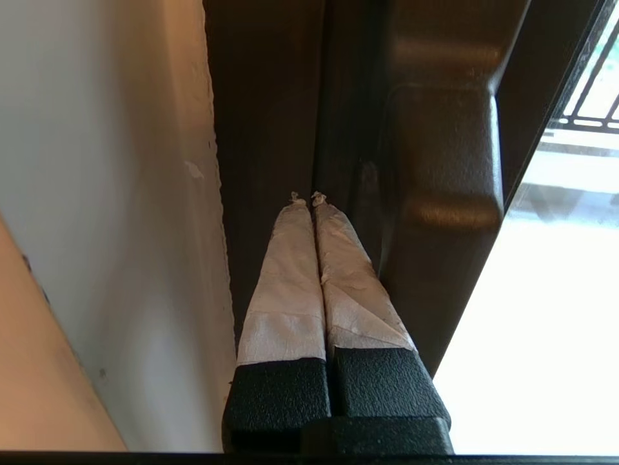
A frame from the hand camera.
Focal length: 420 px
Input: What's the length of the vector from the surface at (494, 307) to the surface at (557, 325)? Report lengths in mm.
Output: 194 mm
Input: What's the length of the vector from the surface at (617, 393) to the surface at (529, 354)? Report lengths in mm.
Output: 236 mm
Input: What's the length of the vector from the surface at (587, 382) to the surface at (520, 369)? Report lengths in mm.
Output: 182 mm
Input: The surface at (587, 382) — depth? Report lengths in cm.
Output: 128.3 cm
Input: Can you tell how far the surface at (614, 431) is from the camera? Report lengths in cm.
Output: 118.3 cm
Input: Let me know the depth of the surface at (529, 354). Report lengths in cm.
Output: 134.1 cm
